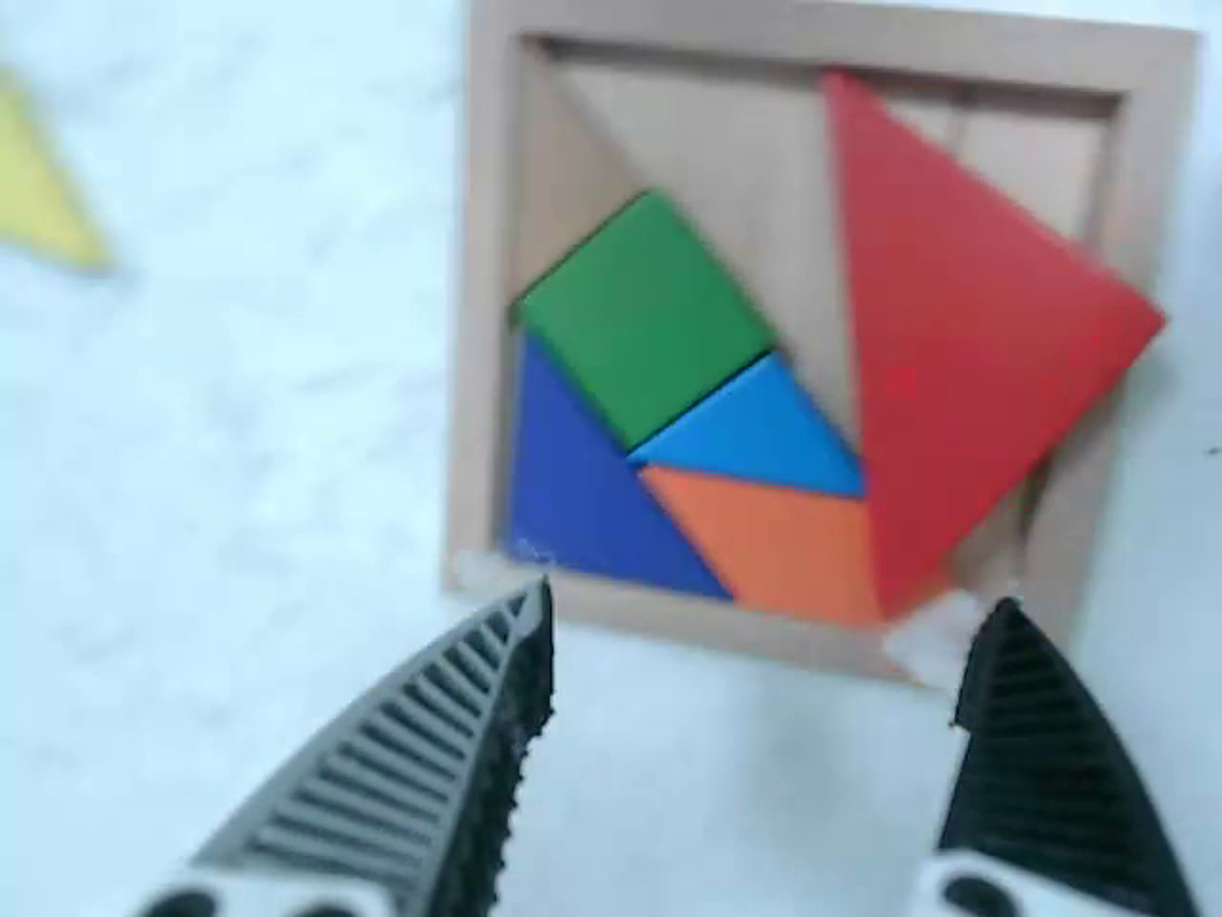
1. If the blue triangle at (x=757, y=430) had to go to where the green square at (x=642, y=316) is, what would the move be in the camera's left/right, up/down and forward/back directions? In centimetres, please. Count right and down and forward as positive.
[-2.4, -2.3, -0.3]
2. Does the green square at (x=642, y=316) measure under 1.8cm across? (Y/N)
N
